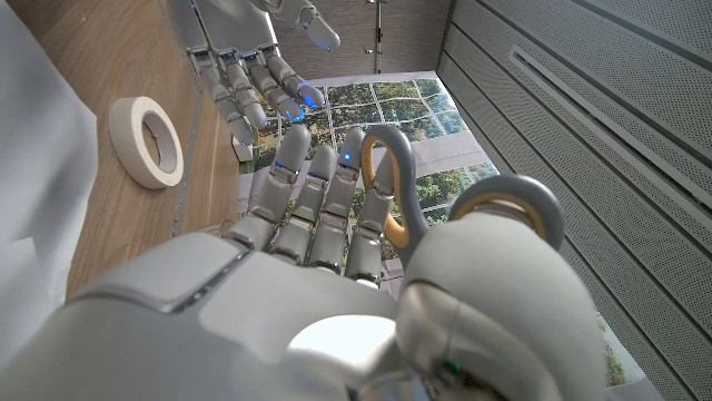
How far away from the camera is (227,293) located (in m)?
0.061

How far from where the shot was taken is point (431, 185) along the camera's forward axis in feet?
2.495

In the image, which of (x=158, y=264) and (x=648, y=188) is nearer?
(x=158, y=264)

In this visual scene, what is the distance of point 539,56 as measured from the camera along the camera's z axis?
1348 mm

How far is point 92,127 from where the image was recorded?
10.55 inches

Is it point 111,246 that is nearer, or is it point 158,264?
point 158,264

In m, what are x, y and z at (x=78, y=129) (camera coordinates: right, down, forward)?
(-0.282, -0.073, 0.247)

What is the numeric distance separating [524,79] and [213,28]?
5.679 ft

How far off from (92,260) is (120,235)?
0.146 ft

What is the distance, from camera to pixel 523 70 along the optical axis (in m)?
1.449

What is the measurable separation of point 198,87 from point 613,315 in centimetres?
187.3

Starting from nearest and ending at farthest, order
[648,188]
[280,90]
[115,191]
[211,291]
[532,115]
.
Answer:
[211,291]
[280,90]
[115,191]
[648,188]
[532,115]

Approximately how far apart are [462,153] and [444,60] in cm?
170.4

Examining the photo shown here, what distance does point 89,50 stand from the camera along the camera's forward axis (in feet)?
0.939

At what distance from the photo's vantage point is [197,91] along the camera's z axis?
1.935 ft

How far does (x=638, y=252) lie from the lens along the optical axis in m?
1.065

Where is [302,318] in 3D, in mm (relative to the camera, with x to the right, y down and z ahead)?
(-15, 25, 62)

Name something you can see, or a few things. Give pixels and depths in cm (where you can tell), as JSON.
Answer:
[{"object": "scissors", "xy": [395, 183], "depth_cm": 12.1}, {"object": "tape roll", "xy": [150, 139]}]
